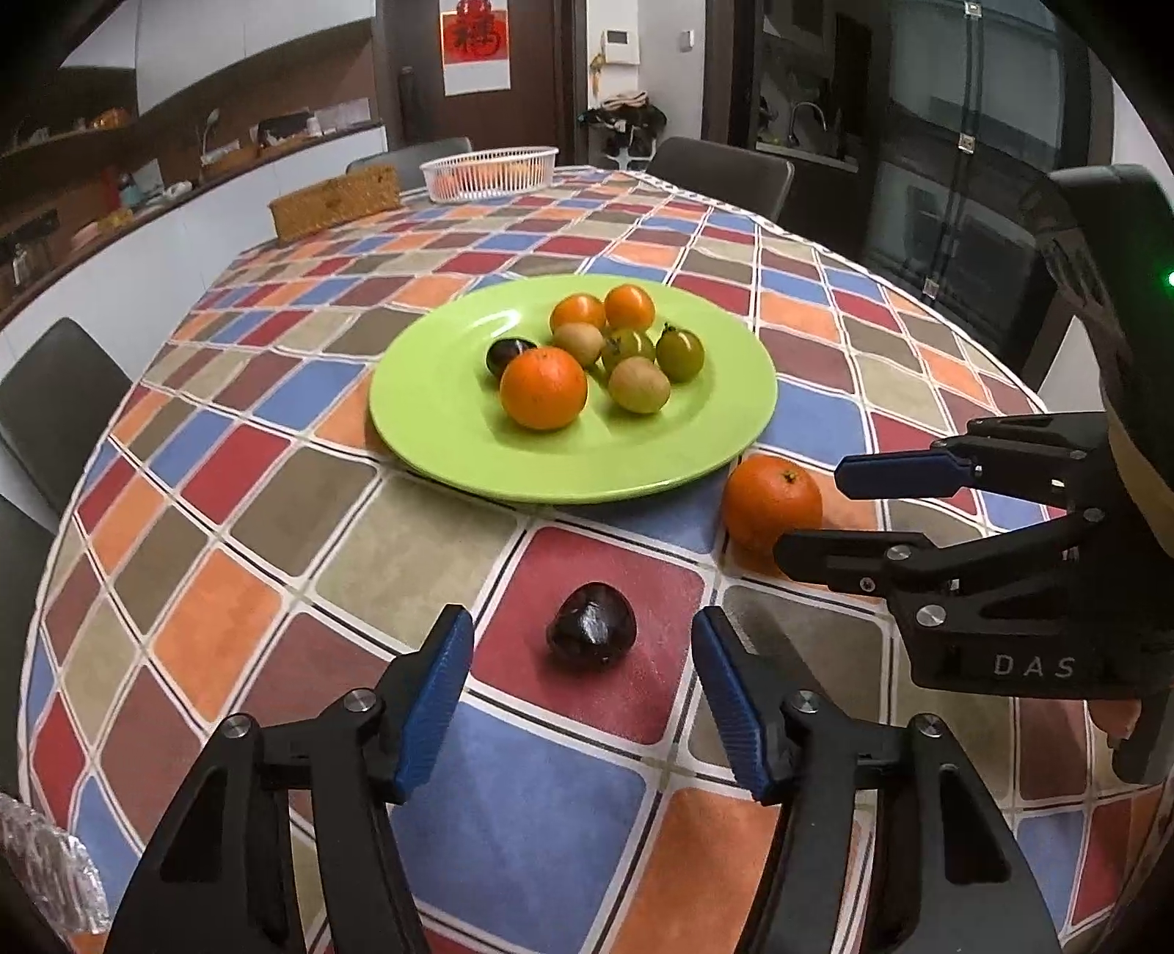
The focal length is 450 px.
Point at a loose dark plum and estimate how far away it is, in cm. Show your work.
Pixel: (591, 626)
Edge pixels: (567, 667), (621, 592)
Span in pixels = √((621 − 567)² + (667 − 592)²) = 92 px
True span ≈ 2.8 cm
Depth = focal length × true span ÷ span in pixels = 450 × 2.8 ÷ 92 = 13.7 cm
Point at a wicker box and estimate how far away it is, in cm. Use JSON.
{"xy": [334, 202], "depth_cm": 60.3}
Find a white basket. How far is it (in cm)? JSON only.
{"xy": [489, 171], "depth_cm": 60.3}
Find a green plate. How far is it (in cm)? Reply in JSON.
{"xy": [456, 434], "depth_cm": 19.9}
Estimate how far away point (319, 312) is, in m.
0.345
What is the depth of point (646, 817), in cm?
10.7
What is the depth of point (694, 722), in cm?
12.7
